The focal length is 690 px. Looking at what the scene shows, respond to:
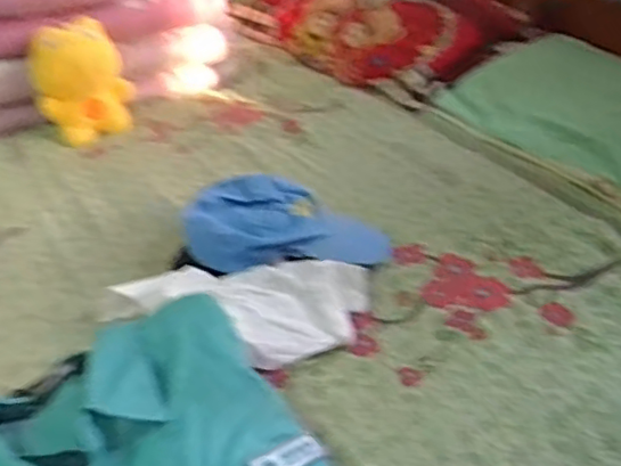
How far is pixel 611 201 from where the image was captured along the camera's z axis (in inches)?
41.41

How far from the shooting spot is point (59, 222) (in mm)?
991

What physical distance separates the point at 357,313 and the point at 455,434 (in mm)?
197

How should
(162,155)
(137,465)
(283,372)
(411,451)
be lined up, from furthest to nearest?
(162,155)
(283,372)
(411,451)
(137,465)

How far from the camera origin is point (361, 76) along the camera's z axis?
4.876 feet

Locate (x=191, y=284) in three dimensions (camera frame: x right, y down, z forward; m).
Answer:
(-0.136, 0.059, 0.788)

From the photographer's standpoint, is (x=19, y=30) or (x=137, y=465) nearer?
(x=137, y=465)

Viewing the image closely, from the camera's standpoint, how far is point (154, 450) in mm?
541

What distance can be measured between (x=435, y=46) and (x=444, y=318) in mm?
815

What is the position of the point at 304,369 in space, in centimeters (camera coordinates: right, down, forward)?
(-0.6, 14.7, 74.6)

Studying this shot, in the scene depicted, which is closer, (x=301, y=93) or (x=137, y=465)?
(x=137, y=465)

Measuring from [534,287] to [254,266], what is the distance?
360mm

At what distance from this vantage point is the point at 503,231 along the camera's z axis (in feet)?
3.269

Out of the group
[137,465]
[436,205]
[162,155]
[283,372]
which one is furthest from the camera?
[162,155]

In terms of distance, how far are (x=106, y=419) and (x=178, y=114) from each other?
0.892 m

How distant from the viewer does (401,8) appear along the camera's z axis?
1.546 m

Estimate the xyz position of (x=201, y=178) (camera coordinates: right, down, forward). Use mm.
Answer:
(-175, -88, 1099)

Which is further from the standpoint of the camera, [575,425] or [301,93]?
[301,93]

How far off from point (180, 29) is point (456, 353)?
90.9cm

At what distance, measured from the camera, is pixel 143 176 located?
3.686 ft

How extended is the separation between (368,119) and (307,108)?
12.1cm

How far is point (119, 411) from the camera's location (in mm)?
548

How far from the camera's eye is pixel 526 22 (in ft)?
5.482
